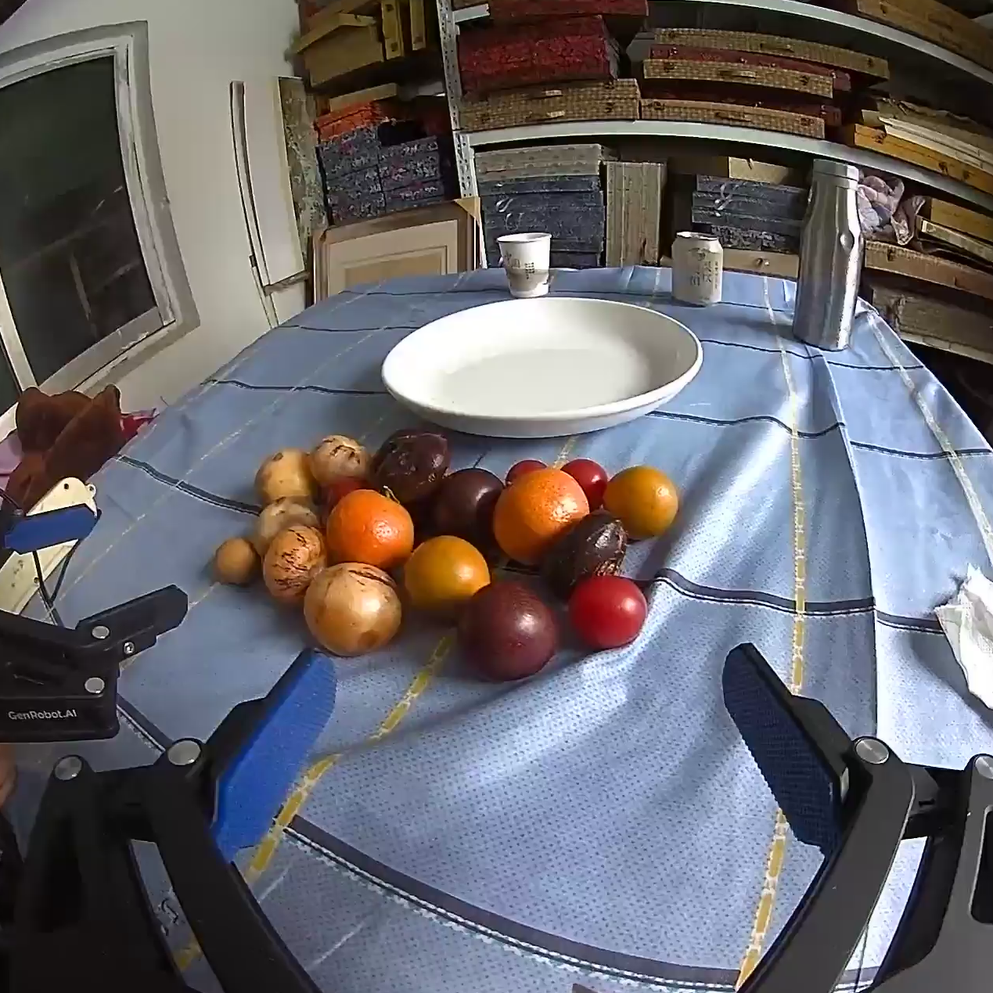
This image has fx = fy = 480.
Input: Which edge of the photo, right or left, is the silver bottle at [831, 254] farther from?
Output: left
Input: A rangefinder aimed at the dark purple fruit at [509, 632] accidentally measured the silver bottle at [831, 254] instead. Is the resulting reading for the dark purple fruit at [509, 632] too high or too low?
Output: too high
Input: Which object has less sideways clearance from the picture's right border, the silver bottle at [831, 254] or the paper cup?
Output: the silver bottle
